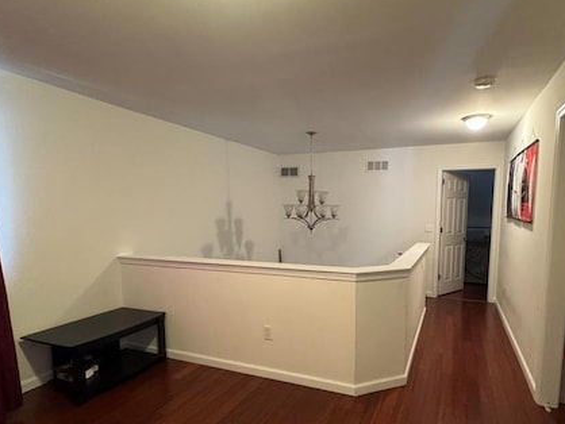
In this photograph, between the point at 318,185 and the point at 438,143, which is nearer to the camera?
the point at 438,143

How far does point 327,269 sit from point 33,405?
237 centimetres

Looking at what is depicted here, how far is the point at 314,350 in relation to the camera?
8.62 ft

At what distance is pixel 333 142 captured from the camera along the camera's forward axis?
514cm

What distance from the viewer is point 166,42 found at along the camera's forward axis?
2206 mm

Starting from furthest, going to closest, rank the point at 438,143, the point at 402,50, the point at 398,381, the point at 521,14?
1. the point at 438,143
2. the point at 398,381
3. the point at 402,50
4. the point at 521,14

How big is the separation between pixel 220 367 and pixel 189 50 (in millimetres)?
2486

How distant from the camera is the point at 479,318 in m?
4.14

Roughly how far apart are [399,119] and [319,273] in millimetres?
2091

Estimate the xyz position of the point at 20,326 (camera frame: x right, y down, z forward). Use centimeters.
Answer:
(-196, 89, 276)

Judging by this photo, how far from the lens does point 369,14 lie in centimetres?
180

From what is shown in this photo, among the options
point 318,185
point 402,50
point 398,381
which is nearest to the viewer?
point 402,50

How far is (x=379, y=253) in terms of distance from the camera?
5495mm

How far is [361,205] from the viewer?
564 cm

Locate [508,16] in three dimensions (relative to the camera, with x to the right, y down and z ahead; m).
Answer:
(1.15, -0.97, 1.76)

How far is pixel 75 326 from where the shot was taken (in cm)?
296

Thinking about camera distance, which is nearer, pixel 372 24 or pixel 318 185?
pixel 372 24

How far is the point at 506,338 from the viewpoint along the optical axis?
343 cm

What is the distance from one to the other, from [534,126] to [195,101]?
9.97 ft

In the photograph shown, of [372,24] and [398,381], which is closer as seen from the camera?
[372,24]

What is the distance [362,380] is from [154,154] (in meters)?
3.13

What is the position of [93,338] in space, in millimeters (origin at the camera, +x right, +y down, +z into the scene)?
(-1393, 967, 2666)

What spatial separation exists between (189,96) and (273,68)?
101 cm
